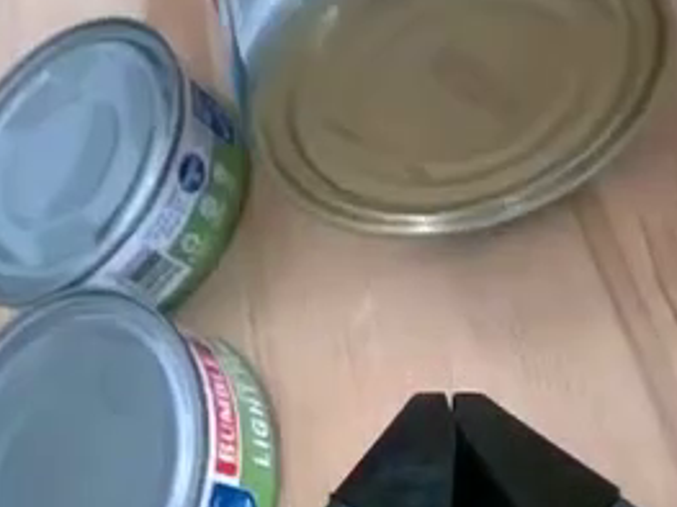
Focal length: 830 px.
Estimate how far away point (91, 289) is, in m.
0.201
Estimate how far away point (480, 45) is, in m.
0.143
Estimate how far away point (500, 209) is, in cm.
17.7
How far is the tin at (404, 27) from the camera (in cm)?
14.5
